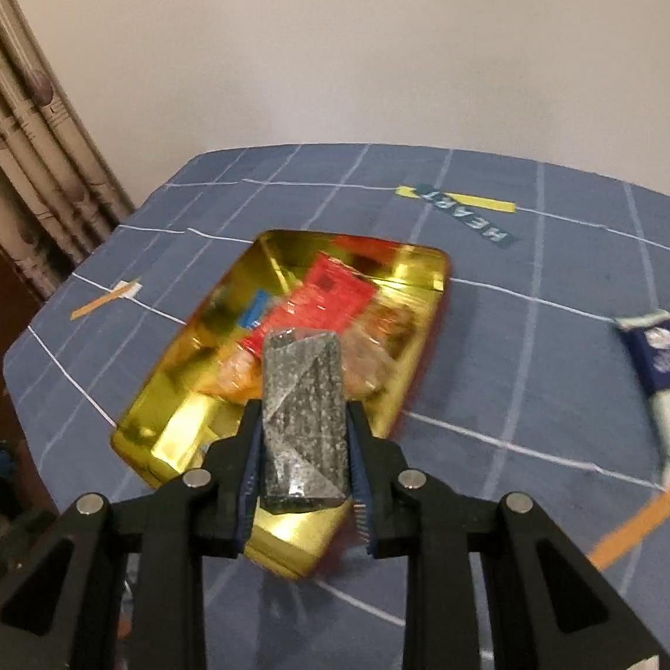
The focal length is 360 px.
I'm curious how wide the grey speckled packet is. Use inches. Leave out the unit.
1.0
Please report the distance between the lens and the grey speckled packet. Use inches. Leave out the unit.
3.9
